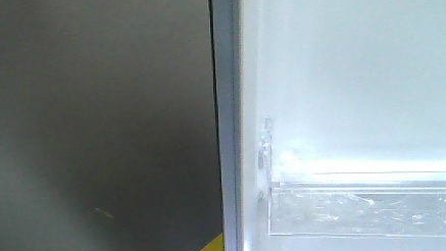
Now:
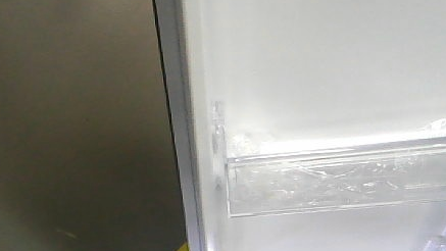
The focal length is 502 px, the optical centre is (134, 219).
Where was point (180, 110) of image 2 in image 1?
[227, 126]
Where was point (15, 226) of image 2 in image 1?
[55, 201]
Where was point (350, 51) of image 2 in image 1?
[412, 79]
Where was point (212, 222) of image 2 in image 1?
[251, 234]
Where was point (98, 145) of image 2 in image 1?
[142, 125]
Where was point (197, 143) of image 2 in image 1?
[242, 160]
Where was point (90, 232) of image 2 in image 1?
[127, 213]
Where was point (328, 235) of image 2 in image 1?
out of view
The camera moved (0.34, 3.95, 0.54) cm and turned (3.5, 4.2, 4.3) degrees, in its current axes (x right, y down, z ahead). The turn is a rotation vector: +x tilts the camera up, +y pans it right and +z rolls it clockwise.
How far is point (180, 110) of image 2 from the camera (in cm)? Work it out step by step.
Match in image 1: (227, 126)
Lens distortion: small
With the camera's turn undone = (227, 126) rotated by (-3.5, -4.2, -4.3) degrees = (183, 153)
Disparity in y = 153 - 110 = 43 px
Pixels from centre = 153 - 219 = -66 px
Depth = (focal length * move down - pixels from centre * move ahead) / disparity = (502 * 3.95 - (-66) * 0.54) / 43 = (1982.9 - (-35.64)) / 43 = 2018.54 / 43 = 46.9 cm
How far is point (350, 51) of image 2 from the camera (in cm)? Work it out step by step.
Match in image 1: (412, 79)
Lens distortion: small
With the camera's turn undone = (412, 79) rotated by (-3.5, -4.2, -4.3) degrees = (352, 98)
Disparity in y = 98 - 51 = 47 px
Pixels from centre = 98 - 219 = -121 px
Depth = (focal length * move down - pixels from centre * move ahead) / disparity = (502 * 3.95 - (-121) * 0.54) / 47 = (1982.9 - (-65.34)) / 47 = 2048.24 / 47 = 43.6 cm
